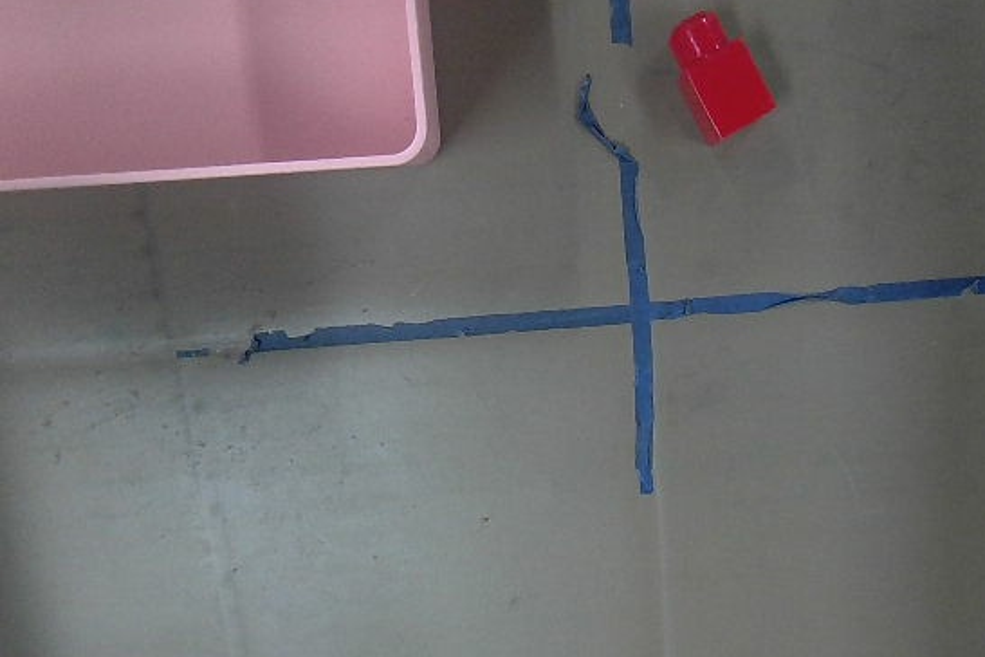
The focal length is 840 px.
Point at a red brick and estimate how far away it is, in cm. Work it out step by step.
Location: (722, 76)
Opposite edges: (683, 89), (751, 56)
Apparent size = √((751 - 683)² + (89 - 56)²) = 76 px
True size ≈ 3.4 cm
Distance from the camera = focal length · true size / apparent size = 840 · 3.4 / 76 = 37.6 cm
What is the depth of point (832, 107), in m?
0.426
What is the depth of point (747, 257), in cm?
44.3
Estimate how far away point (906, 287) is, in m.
0.448
